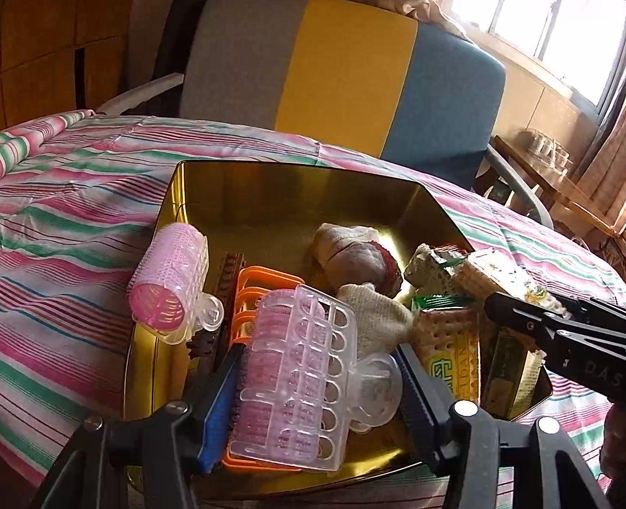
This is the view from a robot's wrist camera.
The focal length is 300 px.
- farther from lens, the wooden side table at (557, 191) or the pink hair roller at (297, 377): The wooden side table.
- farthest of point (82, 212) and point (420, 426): Point (82, 212).
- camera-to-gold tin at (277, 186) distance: 30.3 cm.
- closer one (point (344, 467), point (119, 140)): Point (344, 467).
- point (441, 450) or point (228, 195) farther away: Point (228, 195).
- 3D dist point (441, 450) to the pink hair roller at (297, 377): 5.2 cm.
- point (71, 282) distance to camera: 19.4 cm.
